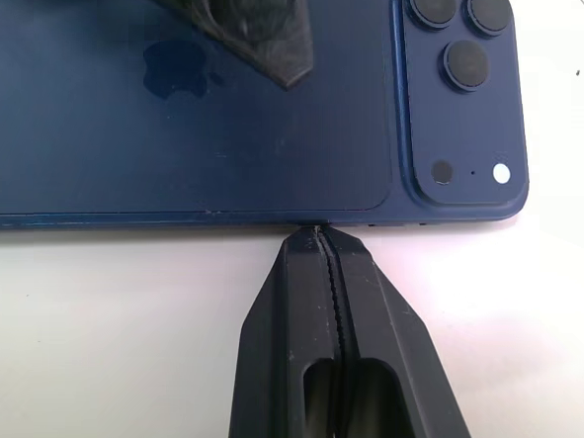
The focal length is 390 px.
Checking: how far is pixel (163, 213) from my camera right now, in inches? approximately 3.4 inches
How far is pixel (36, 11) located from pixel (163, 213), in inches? approximately 2.1 inches
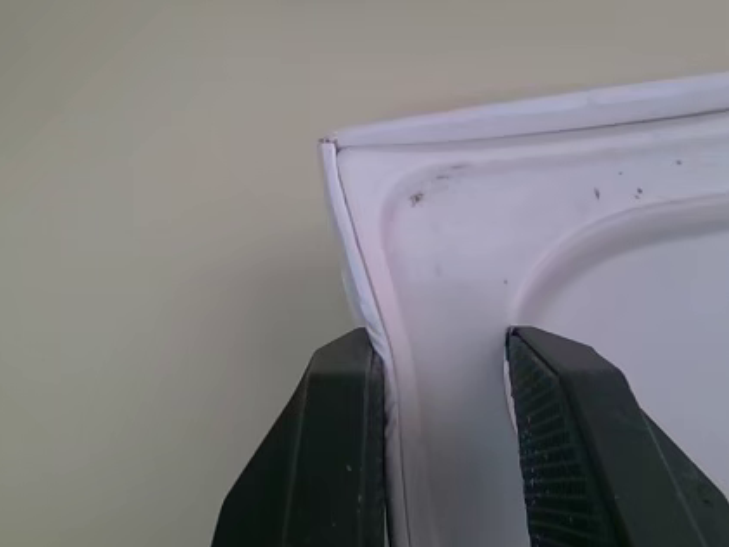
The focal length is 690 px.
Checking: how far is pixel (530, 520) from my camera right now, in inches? approximately 3.1 inches
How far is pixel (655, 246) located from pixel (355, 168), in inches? approximately 2.0 inches
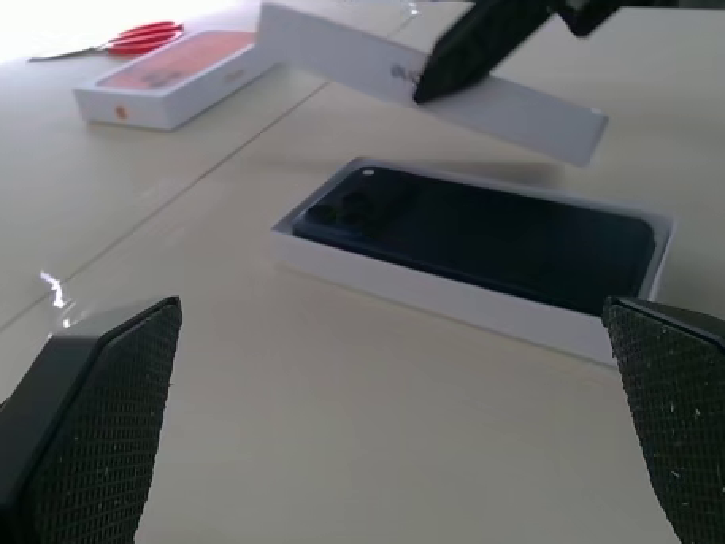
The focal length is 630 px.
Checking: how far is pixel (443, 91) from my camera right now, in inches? approximately 12.0 inches
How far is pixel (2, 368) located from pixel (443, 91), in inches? approximately 9.5 inches
